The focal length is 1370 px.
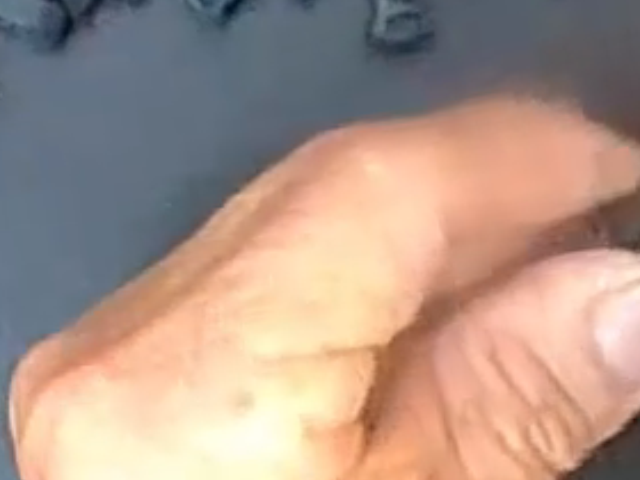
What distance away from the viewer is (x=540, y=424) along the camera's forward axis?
6.66 inches

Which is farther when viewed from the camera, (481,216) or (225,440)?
(481,216)

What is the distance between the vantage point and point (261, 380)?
14.4 cm

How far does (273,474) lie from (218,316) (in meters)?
0.02

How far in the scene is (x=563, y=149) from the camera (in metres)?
0.17

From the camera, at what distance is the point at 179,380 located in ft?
0.47

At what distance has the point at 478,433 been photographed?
0.544ft

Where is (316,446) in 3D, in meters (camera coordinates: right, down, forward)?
(0.000, 0.022, 0.146)

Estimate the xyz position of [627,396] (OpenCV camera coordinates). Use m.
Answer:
(0.037, 0.019, 0.175)

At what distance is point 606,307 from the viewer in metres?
0.17

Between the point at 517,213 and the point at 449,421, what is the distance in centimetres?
2.6

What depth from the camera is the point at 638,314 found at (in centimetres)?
17.1

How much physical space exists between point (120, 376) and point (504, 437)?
0.05 metres

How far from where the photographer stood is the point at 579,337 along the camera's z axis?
171mm

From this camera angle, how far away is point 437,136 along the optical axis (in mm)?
163

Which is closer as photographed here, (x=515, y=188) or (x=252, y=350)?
(x=252, y=350)

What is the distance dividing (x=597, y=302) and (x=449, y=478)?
0.094 feet

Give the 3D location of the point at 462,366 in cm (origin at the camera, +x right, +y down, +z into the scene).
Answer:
(1.7, 1.5, 17.1)
